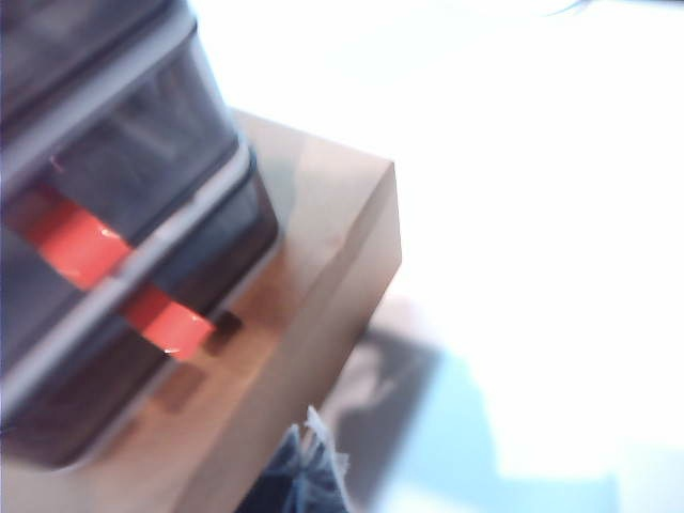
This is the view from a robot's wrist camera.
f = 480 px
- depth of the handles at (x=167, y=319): 0.16 m
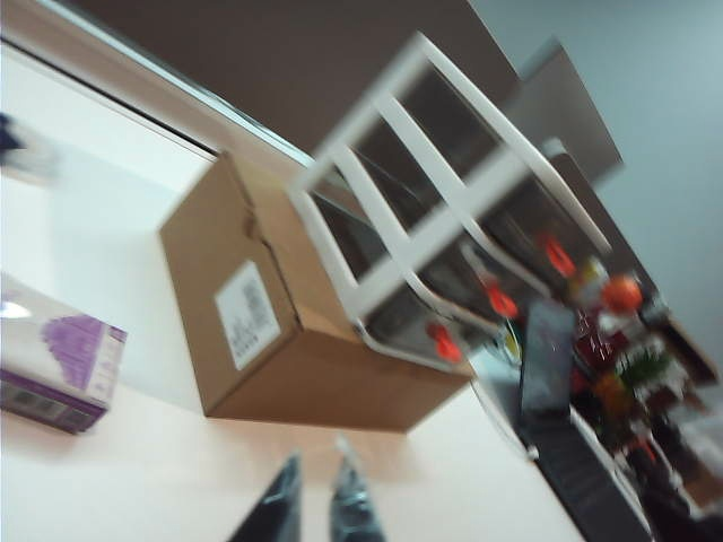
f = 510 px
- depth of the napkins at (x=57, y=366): 0.23 m
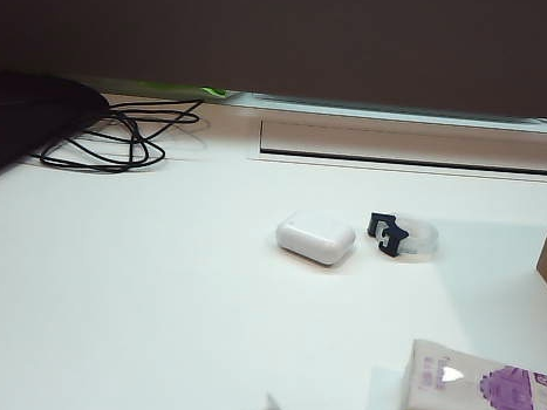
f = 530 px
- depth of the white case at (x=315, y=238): 0.39 m
